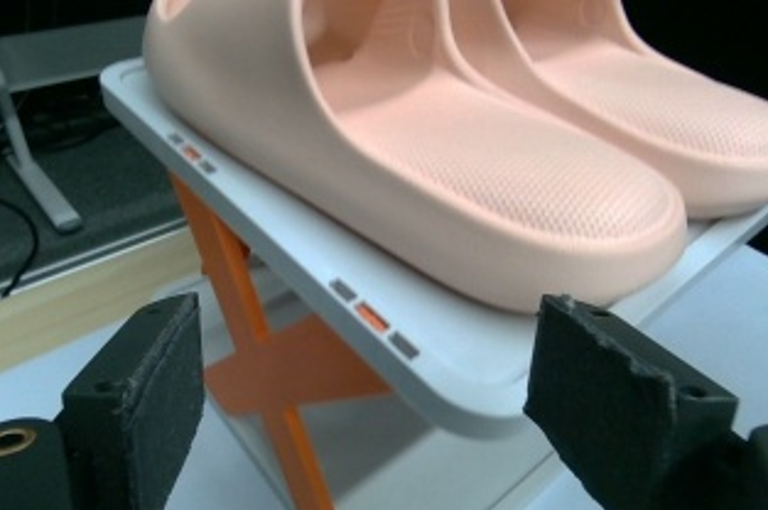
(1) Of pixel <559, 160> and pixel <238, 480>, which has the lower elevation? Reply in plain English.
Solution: Pixel <238, 480> is lower.
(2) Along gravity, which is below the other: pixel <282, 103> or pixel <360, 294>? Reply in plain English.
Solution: Pixel <360, 294> is lower.
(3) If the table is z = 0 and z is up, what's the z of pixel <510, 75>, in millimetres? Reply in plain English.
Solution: Its height is 203 mm.
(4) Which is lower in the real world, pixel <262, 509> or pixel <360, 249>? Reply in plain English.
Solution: It's pixel <262, 509>.
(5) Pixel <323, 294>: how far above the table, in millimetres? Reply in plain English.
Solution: Its height is 172 mm.
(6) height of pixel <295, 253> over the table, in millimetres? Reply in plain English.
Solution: It's 174 mm up.
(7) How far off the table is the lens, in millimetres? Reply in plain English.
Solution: The camera is at 286 mm.
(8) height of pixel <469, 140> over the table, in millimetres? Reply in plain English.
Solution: Its height is 202 mm.
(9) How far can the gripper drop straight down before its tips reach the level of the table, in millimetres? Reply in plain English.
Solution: I'd estimate 202 mm.
